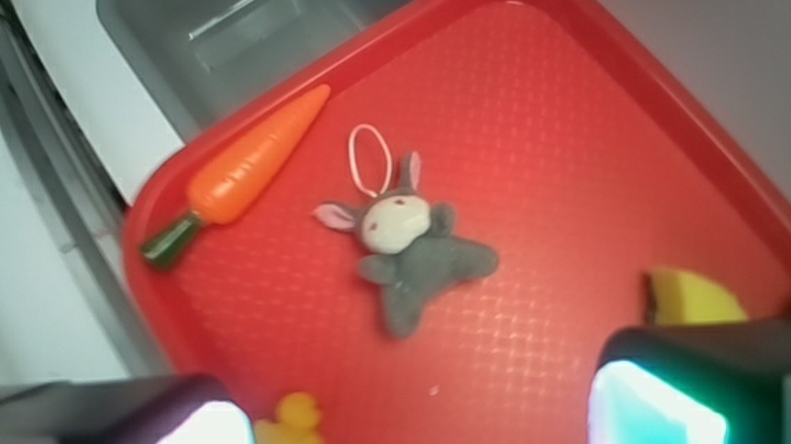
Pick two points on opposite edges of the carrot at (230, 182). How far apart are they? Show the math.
Actual span ≈ 12.4 cm
Edges: (149, 263), (327, 86)
Span in the image = √((327 − 149)² + (263 − 86)²) = 251 px
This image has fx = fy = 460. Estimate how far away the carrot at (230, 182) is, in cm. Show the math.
Depth = focal length × actual span ÷ span in the image = 460 × 12.4 ÷ 251 = 22.7 cm
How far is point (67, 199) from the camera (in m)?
0.230
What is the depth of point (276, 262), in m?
0.229
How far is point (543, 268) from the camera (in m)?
0.233
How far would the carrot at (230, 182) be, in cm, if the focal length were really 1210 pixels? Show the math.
Depth = focal length × actual span ÷ span in the image = 1210 × 12.4 ÷ 251 = 59.8 cm
